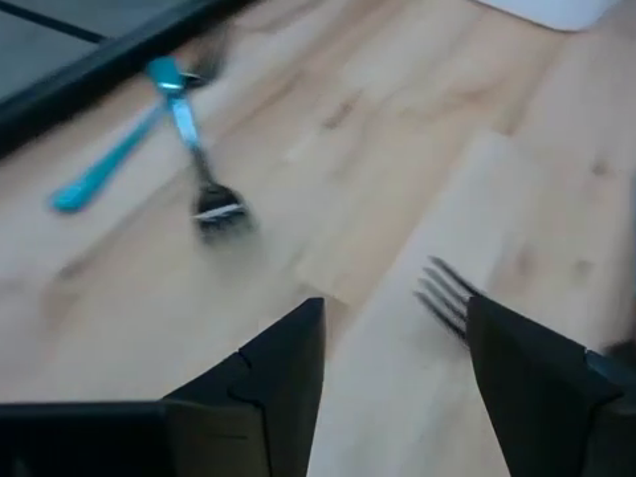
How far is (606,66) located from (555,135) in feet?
0.324

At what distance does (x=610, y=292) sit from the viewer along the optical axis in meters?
0.184

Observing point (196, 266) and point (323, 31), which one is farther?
point (323, 31)

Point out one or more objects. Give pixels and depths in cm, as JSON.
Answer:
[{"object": "silver fork", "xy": [445, 294], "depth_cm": 19.0}]

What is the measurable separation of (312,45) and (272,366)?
0.309 m

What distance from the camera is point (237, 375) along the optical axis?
0.067 m

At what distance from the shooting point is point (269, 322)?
18.9 cm

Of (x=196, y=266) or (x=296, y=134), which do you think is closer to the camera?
(x=196, y=266)

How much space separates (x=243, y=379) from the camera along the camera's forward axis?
6.6 cm

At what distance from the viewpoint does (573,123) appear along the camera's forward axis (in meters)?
0.257

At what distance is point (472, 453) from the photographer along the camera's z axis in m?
0.150

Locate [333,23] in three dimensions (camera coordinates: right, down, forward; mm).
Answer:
(13, -175, 350)

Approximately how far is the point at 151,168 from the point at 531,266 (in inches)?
8.33

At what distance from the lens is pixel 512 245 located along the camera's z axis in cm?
20.4

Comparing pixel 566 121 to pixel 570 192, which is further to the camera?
pixel 566 121

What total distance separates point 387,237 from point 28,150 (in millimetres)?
220

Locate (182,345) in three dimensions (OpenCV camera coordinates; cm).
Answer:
(-5.7, 4.5, 18.6)

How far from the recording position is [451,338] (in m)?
0.177
